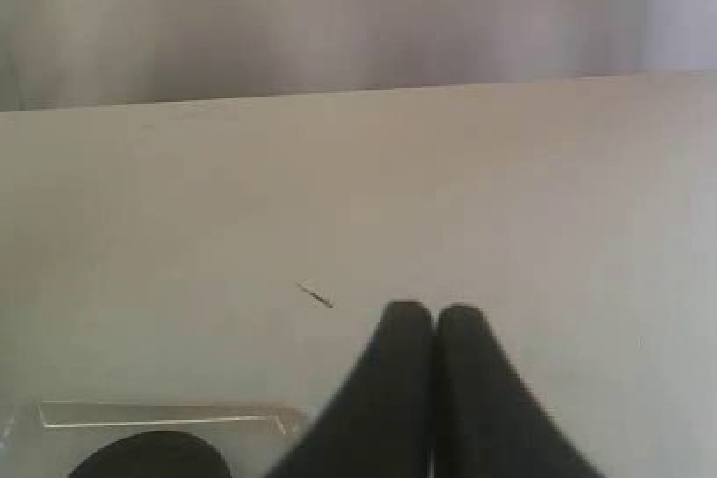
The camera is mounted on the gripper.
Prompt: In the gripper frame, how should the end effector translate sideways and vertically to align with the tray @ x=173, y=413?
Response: 14.6cm to the left; 25.9cm down.

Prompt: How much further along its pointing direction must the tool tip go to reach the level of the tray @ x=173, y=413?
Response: 31.5cm.

